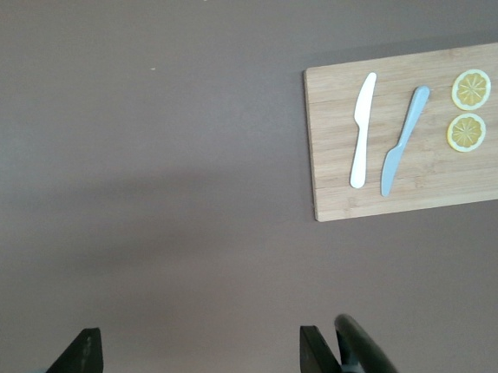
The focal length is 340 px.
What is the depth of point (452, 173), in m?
0.533
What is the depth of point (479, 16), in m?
0.495
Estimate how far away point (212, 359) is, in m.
0.600
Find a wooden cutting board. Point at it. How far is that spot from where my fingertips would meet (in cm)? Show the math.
Where the fingertips would meet: at (200, 331), depth ≈ 16.4 cm
Wooden cutting board: at (437, 175), depth ≈ 53.2 cm
Forward = object depth - fingertip depth = 53.2 - 16.4 = 36.8 cm
Right of the fingertips ≈ 35.5 cm
Down from the fingertips ≈ -11.4 cm
Straight-line distance = sqrt(forward^2 + right^2 + down^2) = sqrt(36.8^2 + 35.5^2 + (-11.4)^2) = 52.4 cm
